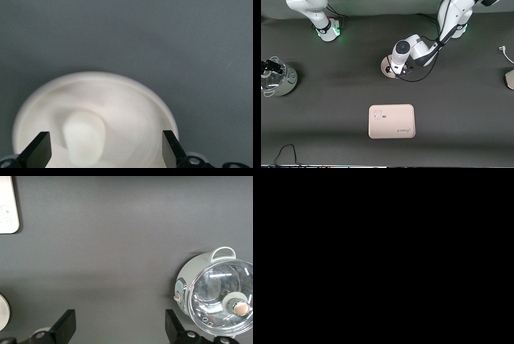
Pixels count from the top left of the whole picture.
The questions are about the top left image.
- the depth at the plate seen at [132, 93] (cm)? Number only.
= 23.1
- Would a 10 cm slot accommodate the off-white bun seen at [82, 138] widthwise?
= yep
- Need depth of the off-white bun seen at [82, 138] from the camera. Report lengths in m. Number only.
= 0.250
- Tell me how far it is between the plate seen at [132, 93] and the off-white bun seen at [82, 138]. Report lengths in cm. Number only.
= 9.0
